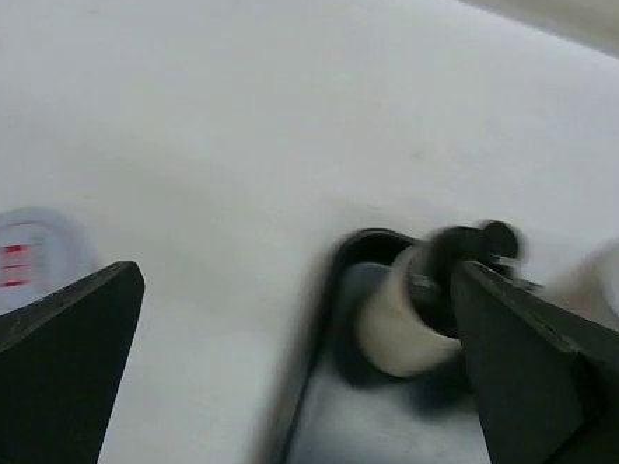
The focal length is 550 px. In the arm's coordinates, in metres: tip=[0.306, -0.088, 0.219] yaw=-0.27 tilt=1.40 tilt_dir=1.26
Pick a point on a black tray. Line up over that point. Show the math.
Black tray: pixel (380, 459)
Spot straight below the gripper: (229, 410)
Offset right in the image: about 0.094 m
Offset up in the image: about -0.026 m
Image right, in the arm's axes = (cos(yaw), sin(yaw)) = (cos(-0.27), sin(-0.27)) = (0.964, -0.267)
Image up, in the arm's axes = (-sin(yaw), cos(yaw)) = (0.267, 0.964)
Move = offset right * image right + offset up * image up = 0.094 * (0.964, -0.267) + (-0.026) * (0.267, 0.964) = (0.084, -0.050) m
New position = tip + move = (0.306, -0.088) + (0.084, -0.050) = (0.390, -0.138) m
Length of the move = sqrt(0.084^2 + (-0.050)^2) = 0.098 m
Lined up to begin with (within 0.02 m)? 0.098 >= 0.02, so no
